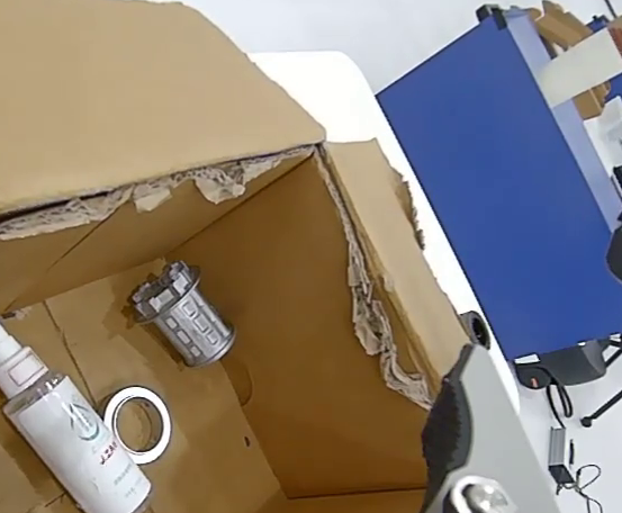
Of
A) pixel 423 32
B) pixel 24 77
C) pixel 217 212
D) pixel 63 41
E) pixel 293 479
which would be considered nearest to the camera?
pixel 24 77

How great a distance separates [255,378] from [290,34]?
2.19 meters

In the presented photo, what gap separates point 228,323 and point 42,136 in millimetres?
225

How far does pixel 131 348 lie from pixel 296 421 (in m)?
0.13

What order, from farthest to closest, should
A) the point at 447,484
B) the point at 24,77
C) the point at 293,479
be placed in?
the point at 293,479
the point at 24,77
the point at 447,484

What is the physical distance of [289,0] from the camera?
245.5cm

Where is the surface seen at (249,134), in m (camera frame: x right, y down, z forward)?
(-0.031, -0.060, 0.276)

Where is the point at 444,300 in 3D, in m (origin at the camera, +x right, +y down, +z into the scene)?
(0.098, 0.034, 0.430)

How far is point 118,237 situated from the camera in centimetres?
26.6

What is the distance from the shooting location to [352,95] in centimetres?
81.7

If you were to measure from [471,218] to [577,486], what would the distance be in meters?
2.33

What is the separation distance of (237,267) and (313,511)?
0.600 ft

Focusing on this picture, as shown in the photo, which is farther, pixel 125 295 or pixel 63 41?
pixel 125 295

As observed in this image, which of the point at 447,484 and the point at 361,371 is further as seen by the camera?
the point at 361,371

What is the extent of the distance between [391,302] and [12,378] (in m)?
0.22

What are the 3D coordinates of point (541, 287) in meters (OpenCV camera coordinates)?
(0.434, 0.063, 1.141)

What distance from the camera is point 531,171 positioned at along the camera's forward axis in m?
1.09

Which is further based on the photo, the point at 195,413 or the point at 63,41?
the point at 195,413

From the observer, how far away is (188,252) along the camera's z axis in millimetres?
398

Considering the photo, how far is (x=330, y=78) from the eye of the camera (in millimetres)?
782

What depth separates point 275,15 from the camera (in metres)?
2.30

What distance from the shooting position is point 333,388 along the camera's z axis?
1.197 feet

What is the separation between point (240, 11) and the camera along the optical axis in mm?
2107
